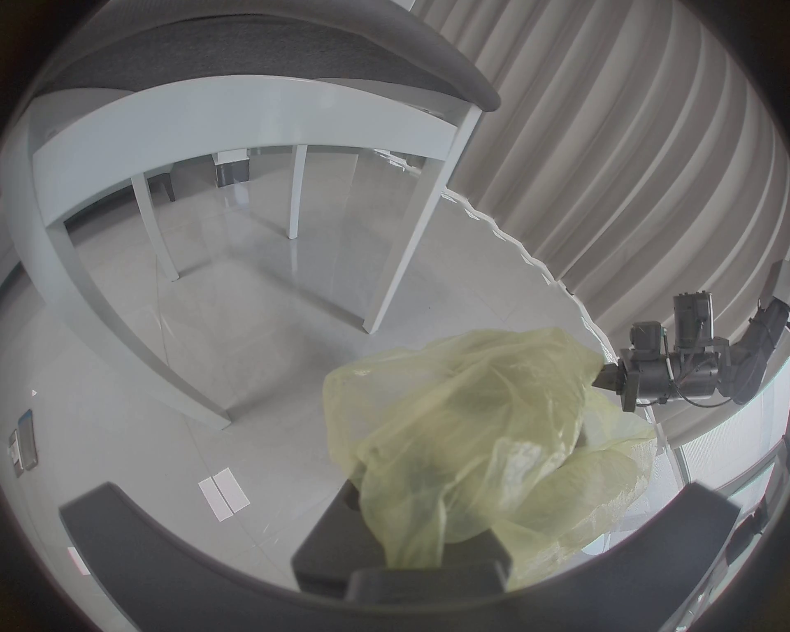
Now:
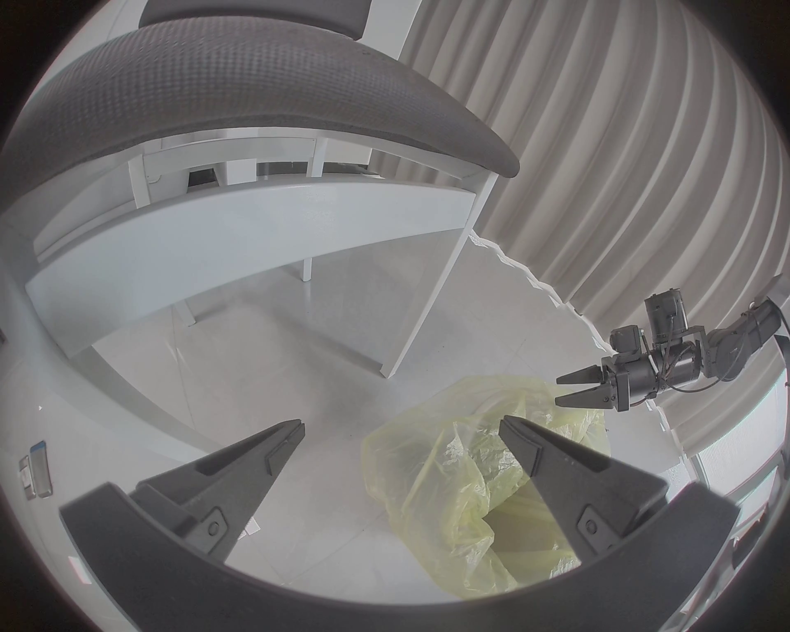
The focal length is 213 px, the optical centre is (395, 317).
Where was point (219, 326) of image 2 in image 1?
[203, 281]
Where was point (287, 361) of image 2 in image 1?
[269, 314]
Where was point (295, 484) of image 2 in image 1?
[270, 437]
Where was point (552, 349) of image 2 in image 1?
[541, 323]
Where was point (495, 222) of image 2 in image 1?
[491, 196]
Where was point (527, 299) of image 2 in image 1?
[518, 273]
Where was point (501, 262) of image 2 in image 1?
[495, 235]
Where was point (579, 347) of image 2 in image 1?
[568, 324]
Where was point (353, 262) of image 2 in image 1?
[342, 223]
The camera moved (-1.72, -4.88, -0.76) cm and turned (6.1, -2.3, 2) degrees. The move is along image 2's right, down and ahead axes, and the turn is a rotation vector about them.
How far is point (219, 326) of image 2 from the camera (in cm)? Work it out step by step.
In image 1: (203, 281)
Lens distortion: too large to triangulate
Depth: about 42.2 cm
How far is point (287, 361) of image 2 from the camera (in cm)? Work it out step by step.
In image 1: (269, 314)
Lens distortion: too large to triangulate
Depth: about 42.5 cm
